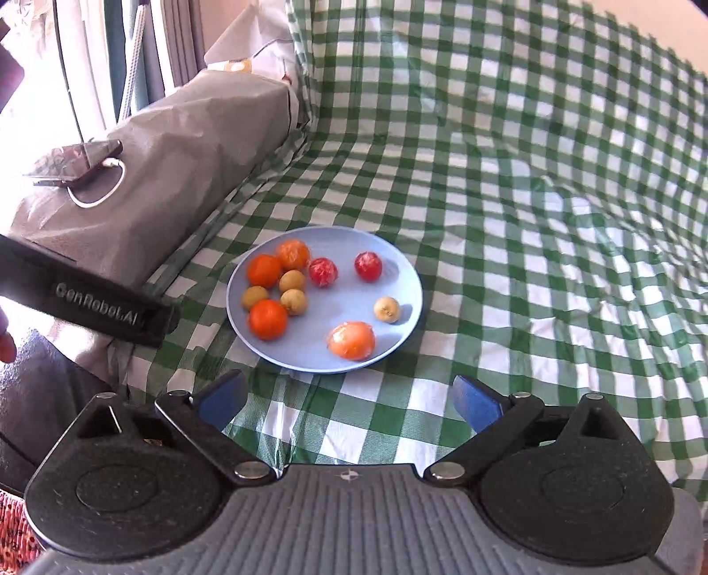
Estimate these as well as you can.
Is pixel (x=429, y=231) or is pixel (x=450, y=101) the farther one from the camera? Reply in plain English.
Of pixel (x=429, y=231) and pixel (x=450, y=101), the one sitting further away is pixel (x=450, y=101).
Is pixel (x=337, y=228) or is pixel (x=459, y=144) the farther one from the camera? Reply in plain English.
Of pixel (x=337, y=228) and pixel (x=459, y=144), the one sitting further away is pixel (x=459, y=144).
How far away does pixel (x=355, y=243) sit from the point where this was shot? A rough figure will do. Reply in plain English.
Along the camera's viewing axis, pixel (x=355, y=243) is 39 cm out.
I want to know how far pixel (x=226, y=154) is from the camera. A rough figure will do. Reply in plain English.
By my estimate, pixel (x=226, y=154) is 41 cm from the camera.
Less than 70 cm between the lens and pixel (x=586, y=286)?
yes
